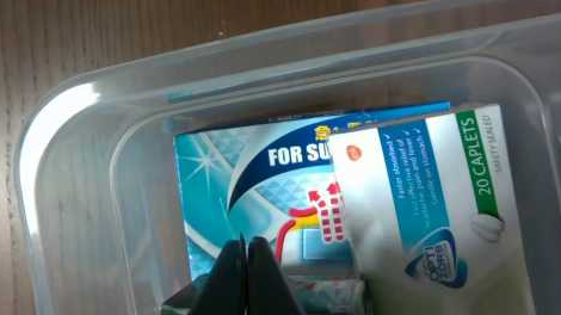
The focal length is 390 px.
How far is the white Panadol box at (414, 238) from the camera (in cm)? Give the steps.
True size ≈ 4.7 cm
Edge pixels: (354, 249), (519, 221)
Size in the image = √((519 - 354)² + (249 - 221)²) = 167 px
Depth = focal length × true size / size in the image = 390 × 4.7 / 167 = 11.0 cm
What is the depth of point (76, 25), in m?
0.175
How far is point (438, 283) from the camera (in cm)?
11.0
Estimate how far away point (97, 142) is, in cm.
17.3
